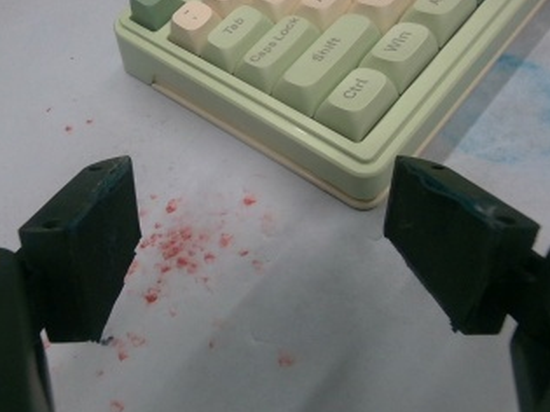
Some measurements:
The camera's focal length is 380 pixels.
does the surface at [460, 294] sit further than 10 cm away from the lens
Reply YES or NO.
NO
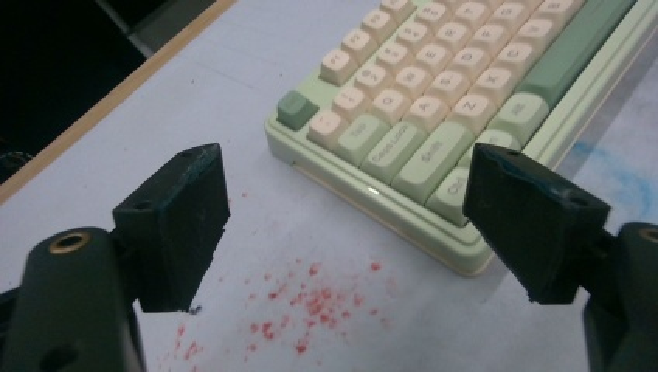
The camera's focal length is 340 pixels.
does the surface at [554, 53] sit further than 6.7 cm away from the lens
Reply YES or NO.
YES
